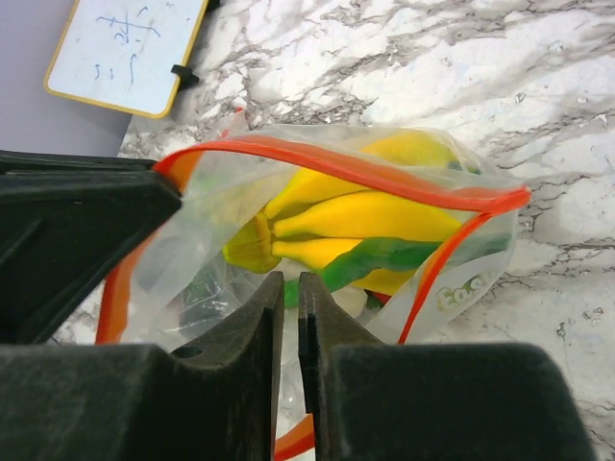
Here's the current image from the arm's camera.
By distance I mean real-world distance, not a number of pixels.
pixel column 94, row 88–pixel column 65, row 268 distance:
57.6 centimetres
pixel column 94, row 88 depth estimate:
57.4 centimetres
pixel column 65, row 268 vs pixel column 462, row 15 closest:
pixel column 65, row 268
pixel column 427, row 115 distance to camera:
33.9 centimetres
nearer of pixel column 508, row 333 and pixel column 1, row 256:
pixel column 1, row 256
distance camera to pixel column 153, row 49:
58.0 centimetres
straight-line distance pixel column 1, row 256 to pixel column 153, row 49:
57.9 centimetres
